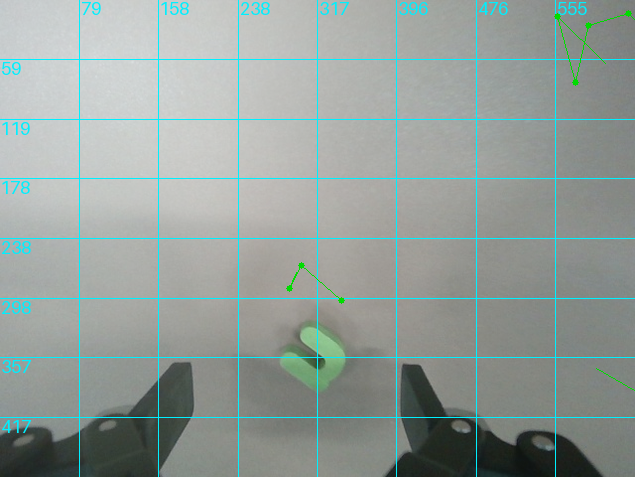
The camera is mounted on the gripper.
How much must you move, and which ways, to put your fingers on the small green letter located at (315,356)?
right: 0.008 m; up: 0.012 m; forward: 0.005 m
